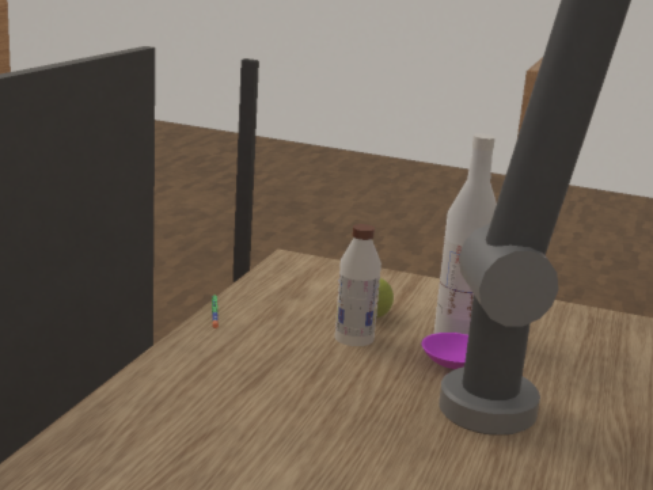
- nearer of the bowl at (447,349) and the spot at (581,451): the spot at (581,451)
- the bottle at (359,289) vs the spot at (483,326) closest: the spot at (483,326)
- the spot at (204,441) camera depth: 42.8 inches
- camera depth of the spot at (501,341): 44.1 inches
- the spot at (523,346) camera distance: 44.7 inches
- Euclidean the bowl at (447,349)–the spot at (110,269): 25.3 inches
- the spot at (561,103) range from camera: 40.6 inches
